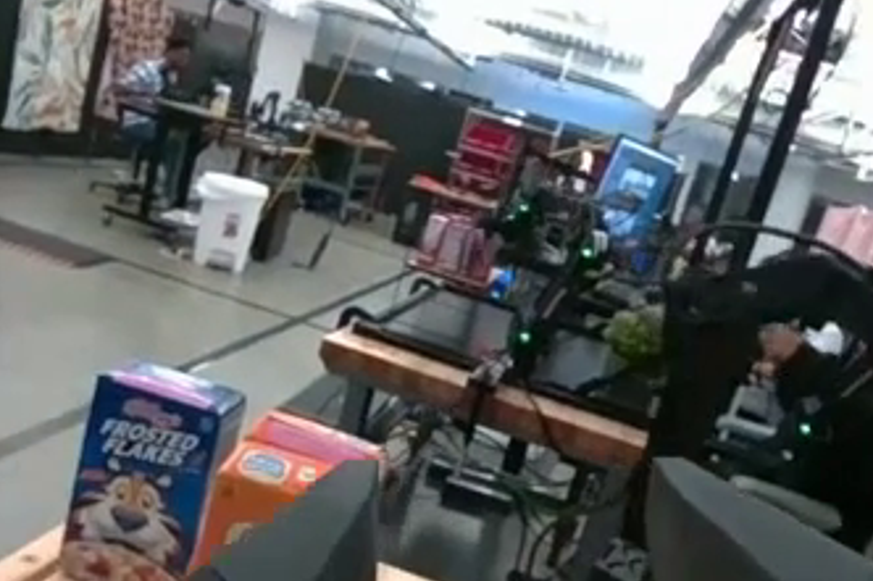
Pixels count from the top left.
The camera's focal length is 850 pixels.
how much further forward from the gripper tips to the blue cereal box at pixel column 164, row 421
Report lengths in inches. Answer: 12.6 in.
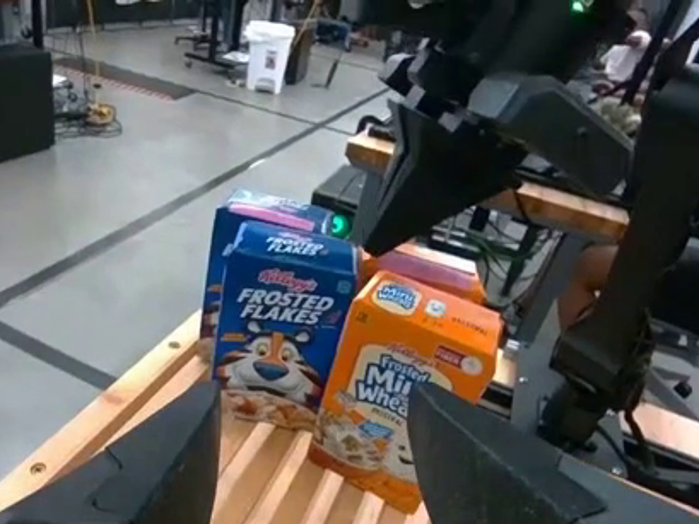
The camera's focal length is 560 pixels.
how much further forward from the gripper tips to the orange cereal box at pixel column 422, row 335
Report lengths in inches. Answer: 6.2 in.
